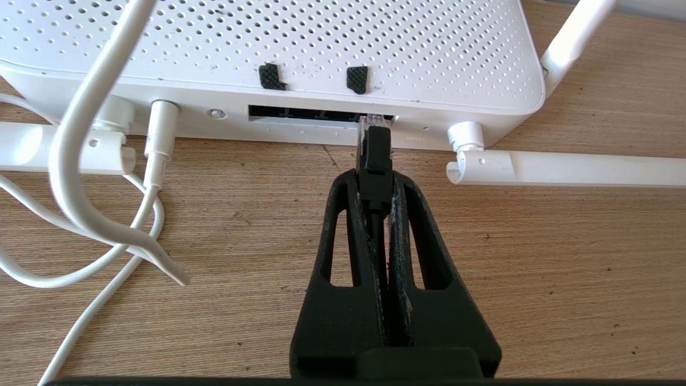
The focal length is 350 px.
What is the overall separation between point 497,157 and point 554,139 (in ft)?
0.231

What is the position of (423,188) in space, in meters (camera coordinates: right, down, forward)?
(0.039, -0.003, 0.170)

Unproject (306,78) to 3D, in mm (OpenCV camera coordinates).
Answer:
(-15, -46, 135)

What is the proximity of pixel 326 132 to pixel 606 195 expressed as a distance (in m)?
0.163

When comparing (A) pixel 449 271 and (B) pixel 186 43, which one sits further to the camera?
(B) pixel 186 43

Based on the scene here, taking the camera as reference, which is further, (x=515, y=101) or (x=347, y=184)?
(x=515, y=101)

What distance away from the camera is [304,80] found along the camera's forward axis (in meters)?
0.135

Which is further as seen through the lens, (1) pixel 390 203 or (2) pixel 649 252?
(2) pixel 649 252

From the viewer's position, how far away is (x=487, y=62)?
15.9 centimetres

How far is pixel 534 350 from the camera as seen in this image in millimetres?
153

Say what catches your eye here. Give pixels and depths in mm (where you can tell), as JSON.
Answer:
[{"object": "ethernet cable", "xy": [373, 156]}, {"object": "white router", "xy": [300, 47], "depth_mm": 139}]

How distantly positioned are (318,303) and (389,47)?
116 millimetres

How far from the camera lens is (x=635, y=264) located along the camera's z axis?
18.1 cm

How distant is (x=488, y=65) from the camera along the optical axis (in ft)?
0.516

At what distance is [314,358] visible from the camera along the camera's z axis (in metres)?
0.066

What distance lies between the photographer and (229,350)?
0.417 feet

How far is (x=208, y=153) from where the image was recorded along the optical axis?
15.3 centimetres

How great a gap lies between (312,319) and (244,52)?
0.348ft
